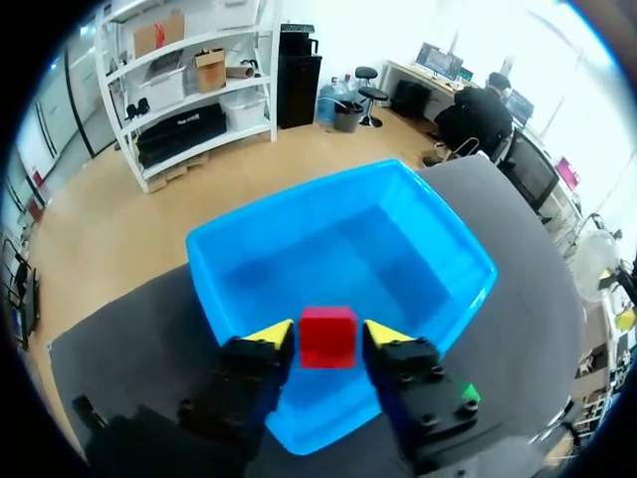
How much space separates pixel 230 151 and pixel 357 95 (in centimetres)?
132.4

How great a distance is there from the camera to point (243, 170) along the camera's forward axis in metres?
1.26

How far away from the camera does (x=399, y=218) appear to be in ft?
0.80

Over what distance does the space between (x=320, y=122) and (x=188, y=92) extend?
1.23 m

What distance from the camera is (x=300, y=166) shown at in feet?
4.42

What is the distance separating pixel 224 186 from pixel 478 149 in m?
1.84

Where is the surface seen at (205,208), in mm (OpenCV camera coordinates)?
(-721, -206, 1073)

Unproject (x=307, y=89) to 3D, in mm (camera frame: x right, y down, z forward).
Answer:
(-171, -1262, 1369)

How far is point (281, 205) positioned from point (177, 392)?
0.677 ft

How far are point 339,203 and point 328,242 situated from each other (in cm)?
4.3

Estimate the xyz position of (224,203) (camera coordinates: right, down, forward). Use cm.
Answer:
(-60.6, -23.4, 110.6)

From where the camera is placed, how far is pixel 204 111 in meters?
1.14

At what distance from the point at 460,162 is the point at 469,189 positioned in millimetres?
104

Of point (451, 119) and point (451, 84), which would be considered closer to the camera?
point (451, 119)

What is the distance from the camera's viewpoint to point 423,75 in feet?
4.91

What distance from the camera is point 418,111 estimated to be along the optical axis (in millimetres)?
2129

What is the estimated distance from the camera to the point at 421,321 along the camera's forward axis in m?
0.19

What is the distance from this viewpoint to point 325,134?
5.348 feet

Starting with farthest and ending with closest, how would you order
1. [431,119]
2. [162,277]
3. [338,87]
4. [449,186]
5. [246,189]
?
[431,119] → [338,87] → [246,189] → [449,186] → [162,277]

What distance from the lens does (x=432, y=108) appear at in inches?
80.56

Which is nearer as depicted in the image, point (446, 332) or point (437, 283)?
point (446, 332)

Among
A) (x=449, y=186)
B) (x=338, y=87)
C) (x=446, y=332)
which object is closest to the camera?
(x=446, y=332)

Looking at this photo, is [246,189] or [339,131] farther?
[339,131]
